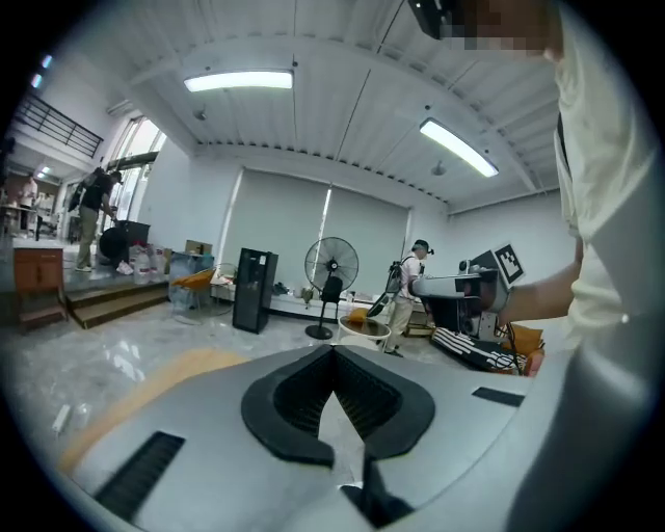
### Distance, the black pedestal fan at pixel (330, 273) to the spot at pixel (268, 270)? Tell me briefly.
Looks like 0.92 metres.

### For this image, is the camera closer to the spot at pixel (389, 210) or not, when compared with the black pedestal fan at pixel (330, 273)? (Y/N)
N

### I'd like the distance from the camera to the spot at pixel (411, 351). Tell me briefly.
Roughly 2.20 metres.

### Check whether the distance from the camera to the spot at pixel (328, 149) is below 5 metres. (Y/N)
Y

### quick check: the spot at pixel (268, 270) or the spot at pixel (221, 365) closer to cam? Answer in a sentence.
The nearer one is the spot at pixel (221, 365).

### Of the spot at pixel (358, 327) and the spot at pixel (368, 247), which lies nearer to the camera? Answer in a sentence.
The spot at pixel (358, 327) is the nearer one.

